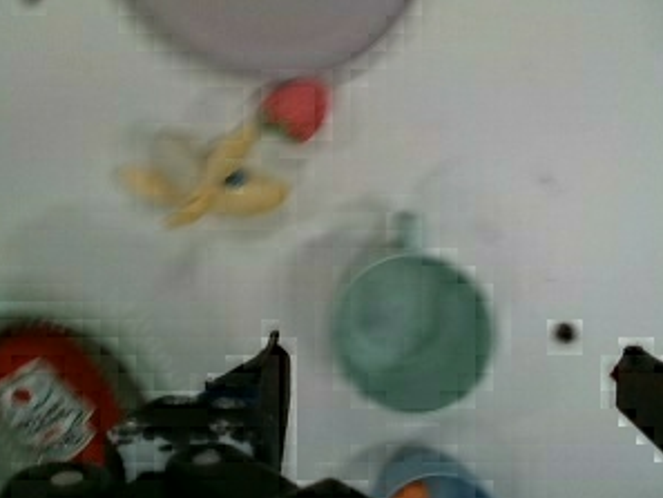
1. i need the depth for the spot at (260, 108)
541 millimeters
2. Estimate the distance between the camera and the spot at (592, 161).
547 millimeters
3. For this image, determine the depth of the spot at (217, 188).
541 millimeters
4. Say the depth of the spot at (407, 447).
535 millimeters
